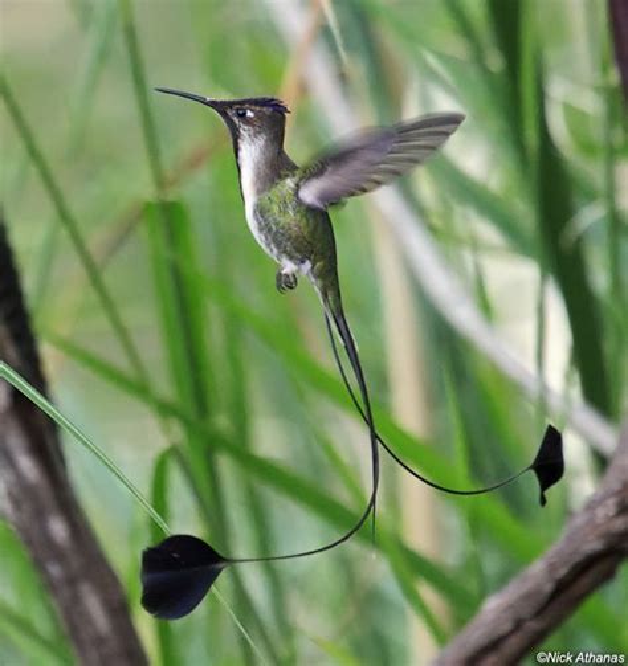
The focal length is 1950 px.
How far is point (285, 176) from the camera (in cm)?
51.4
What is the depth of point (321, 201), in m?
0.506
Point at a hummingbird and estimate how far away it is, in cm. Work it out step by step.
Location: (309, 258)
Edge pixels: (261, 560), (345, 139)
Size in the image = √((345 − 261)² + (560 − 139)²) = 429 px
Real size ≈ 11.2 cm
Depth = focal length × real size / size in the image = 1950 × 11.2 / 429 = 50.9 cm
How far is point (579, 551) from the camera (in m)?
0.731
